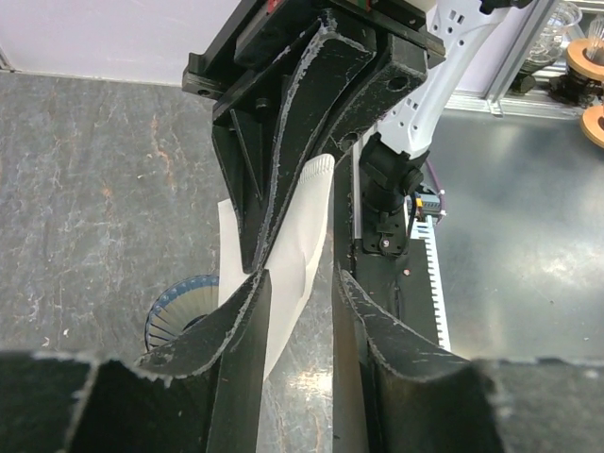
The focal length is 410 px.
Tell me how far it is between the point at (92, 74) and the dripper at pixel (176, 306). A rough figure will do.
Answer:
65 cm.
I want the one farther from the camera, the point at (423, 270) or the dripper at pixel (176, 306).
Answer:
The point at (423, 270).
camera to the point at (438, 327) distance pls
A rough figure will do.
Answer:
57 cm.
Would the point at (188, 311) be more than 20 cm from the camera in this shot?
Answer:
Yes.
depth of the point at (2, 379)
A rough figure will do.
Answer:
3 cm.
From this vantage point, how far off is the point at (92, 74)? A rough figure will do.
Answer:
81 cm.
